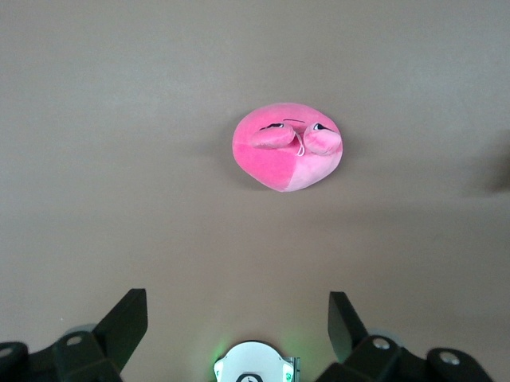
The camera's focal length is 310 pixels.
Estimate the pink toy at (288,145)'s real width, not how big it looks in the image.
16.9 centimetres

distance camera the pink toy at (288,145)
44.3 centimetres

